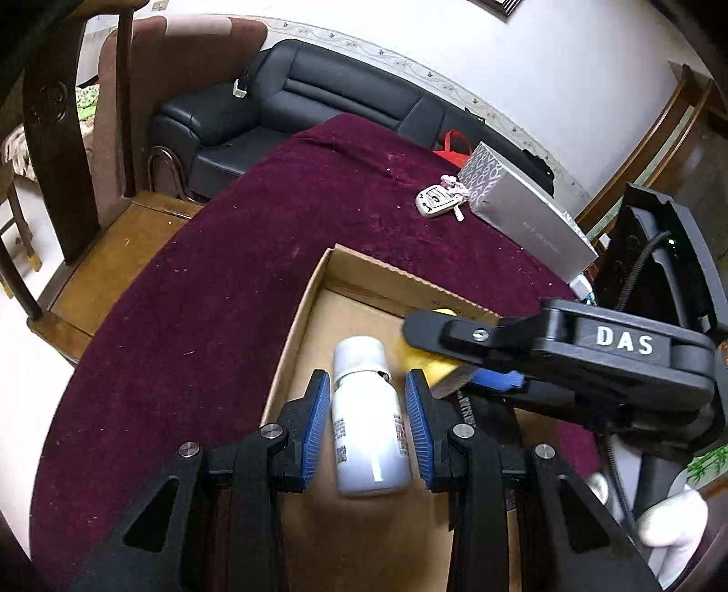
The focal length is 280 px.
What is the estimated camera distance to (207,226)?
0.165 metres

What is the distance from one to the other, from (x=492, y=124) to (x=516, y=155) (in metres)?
0.233

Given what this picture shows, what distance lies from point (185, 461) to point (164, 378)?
6.5cm

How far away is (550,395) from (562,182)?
6.275ft

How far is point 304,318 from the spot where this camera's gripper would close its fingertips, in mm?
45

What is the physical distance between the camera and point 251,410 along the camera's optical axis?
11.8cm

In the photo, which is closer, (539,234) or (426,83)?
(539,234)

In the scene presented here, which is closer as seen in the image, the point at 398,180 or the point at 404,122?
the point at 398,180

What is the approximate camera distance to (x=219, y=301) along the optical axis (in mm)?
140

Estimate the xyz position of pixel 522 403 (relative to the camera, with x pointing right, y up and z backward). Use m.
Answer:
(0.091, -0.055, -0.136)

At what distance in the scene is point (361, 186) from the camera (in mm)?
287

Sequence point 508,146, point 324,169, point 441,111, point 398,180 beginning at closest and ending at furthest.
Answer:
point 324,169, point 398,180, point 441,111, point 508,146

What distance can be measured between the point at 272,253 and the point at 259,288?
0.032 metres

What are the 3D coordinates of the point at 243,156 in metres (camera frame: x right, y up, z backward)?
(-0.439, 0.547, -0.833)

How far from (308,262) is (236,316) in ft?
0.223

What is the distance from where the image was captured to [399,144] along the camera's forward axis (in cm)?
44.6

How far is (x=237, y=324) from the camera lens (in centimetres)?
13.9

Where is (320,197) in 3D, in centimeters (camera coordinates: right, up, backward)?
(-4.1, 10.1, -23.9)

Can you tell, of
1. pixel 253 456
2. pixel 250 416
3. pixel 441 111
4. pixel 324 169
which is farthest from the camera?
pixel 441 111

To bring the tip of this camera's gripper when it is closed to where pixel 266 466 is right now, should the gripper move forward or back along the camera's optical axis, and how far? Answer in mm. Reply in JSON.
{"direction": "back", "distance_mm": 69}

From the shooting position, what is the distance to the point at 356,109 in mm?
1041

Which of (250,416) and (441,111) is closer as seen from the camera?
(250,416)

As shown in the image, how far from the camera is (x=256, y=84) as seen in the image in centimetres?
90.7

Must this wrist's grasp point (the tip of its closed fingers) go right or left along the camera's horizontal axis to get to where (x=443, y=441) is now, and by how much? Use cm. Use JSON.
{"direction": "right", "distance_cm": 2.4}

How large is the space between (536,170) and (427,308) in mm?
1577

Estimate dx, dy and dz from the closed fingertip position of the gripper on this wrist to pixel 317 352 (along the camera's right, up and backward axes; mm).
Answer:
(-26, 10, -24)

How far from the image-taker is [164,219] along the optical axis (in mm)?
446
